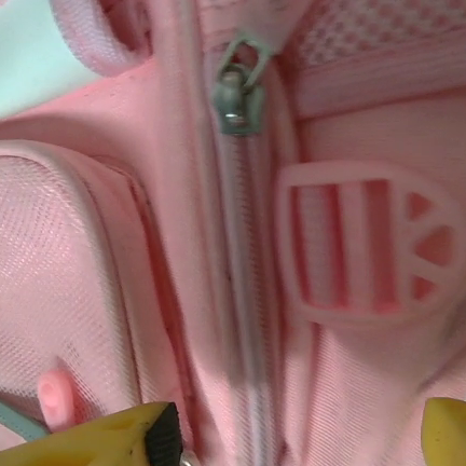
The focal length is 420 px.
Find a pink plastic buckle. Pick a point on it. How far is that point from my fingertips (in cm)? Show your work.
Where the fingertips would meet: pixel (299, 419), depth ≈ 9.3 cm
Pink plastic buckle: pixel (373, 237), depth ≈ 8.1 cm
Ahead = object depth - fingertip depth = 8.1 - 9.3 = -1.2 cm
Right of the fingertips ≈ 1.4 cm
Down from the fingertips ≈ -4.0 cm
Distance = √(ahead² + right² + down²) = √((-1.2)² + 1.4² + (-4.0)²) = 4.4 cm
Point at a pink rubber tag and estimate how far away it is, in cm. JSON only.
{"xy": [55, 387], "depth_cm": 12.4}
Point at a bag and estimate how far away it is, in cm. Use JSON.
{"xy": [275, 245], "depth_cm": 9.0}
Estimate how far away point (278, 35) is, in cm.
8.1
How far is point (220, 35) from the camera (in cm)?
8.1
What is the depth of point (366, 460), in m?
0.100
